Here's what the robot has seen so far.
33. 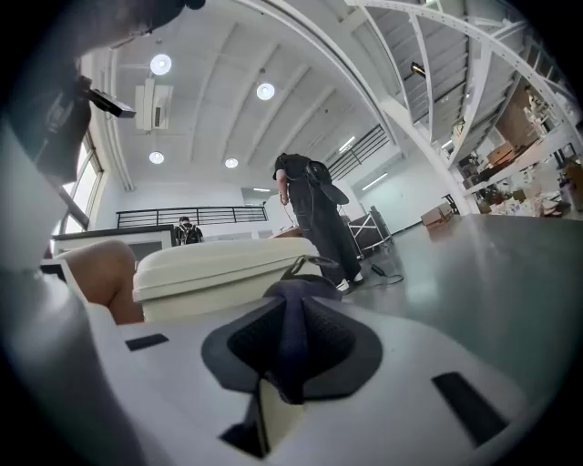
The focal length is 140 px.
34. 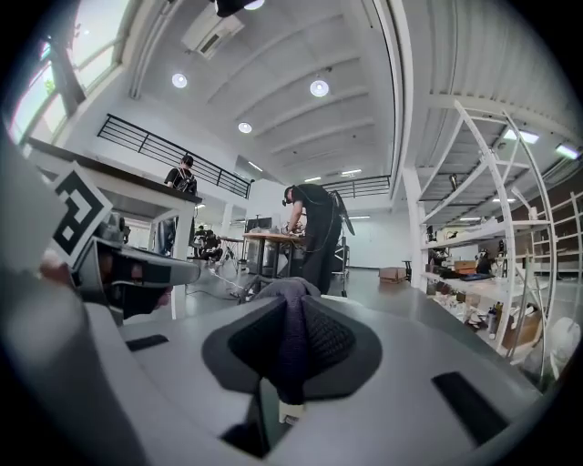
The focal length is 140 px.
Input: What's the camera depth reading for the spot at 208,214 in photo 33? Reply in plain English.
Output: I'd estimate 5.10 metres.
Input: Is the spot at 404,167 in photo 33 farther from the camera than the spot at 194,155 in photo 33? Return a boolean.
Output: false
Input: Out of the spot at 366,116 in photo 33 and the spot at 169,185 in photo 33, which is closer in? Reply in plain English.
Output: The spot at 169,185 in photo 33, I think.
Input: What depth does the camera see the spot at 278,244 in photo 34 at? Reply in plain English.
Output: Roughly 2.16 metres.
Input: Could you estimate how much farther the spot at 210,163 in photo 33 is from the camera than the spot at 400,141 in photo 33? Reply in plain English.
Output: It's 2.77 metres farther away.
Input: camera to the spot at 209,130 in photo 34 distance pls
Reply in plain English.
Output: The spot at 209,130 in photo 34 sits about 4.45 metres away.
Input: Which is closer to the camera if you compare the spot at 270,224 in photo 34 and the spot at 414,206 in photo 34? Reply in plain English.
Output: Pretty sure it's the spot at 414,206 in photo 34.
